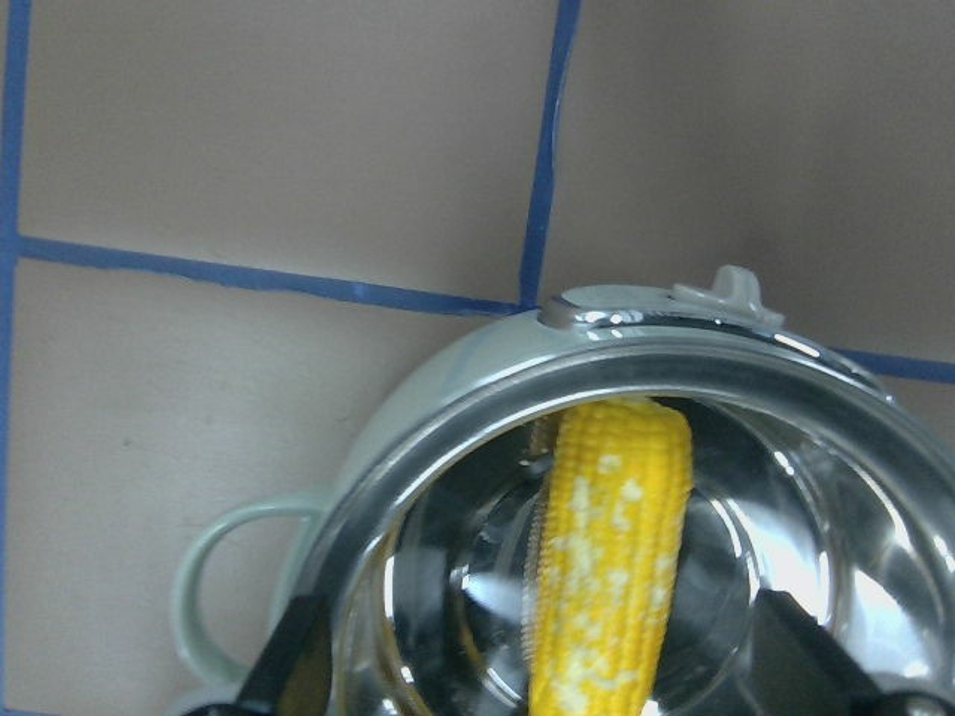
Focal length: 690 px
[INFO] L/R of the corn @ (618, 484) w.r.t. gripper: right
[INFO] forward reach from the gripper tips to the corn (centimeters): 8.4
